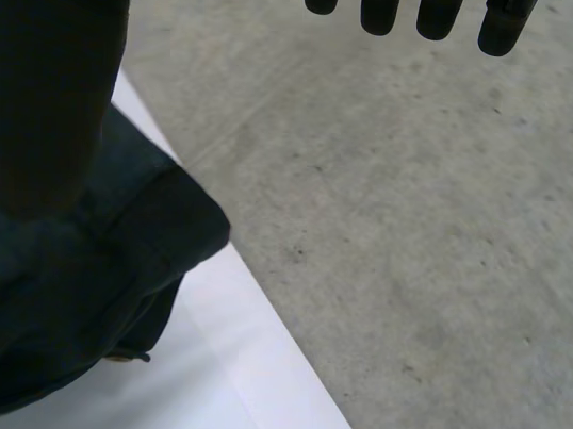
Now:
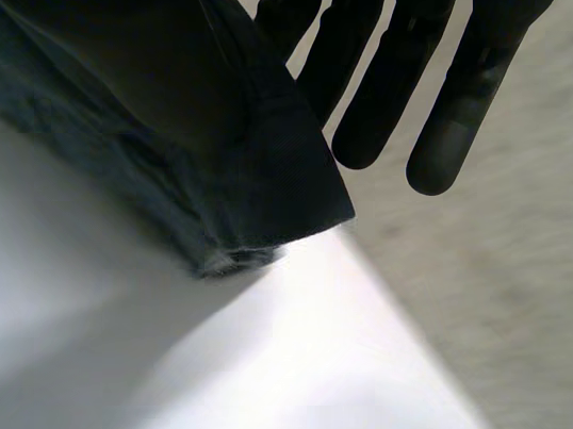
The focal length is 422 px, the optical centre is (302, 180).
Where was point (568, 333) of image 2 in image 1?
[495, 383]
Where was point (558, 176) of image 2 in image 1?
[484, 190]
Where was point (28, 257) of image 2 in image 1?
out of view
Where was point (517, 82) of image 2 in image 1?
[440, 82]
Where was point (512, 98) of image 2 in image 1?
[435, 100]
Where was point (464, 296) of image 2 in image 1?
[377, 335]
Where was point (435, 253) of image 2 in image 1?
[344, 281]
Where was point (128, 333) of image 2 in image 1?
out of view
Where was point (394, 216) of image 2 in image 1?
[299, 235]
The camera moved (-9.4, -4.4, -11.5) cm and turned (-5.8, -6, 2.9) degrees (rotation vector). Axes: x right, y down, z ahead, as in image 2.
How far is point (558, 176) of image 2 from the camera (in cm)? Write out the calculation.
Match in image 1: (484, 190)
Lens distortion: small
With the camera's turn undone = (484, 190) rotated by (5.8, 6, -2.9) degrees = (539, 136)
Disparity in y = 136 - 176 = -40 px
Pixels from centre = 136 - 180 = -44 px
Depth = (focal length * move down - pixels from centre * move ahead) / disparity = (422 * (-4.4) - (-44) * (-11.5)) / (-40) = (-1856.8 - 506) / (-40) = -2362.8 / (-40) = 59.1 cm
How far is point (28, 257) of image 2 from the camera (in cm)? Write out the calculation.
Match in image 1: out of view, so can't triangulate
Estimated depth ~ 28.2 cm
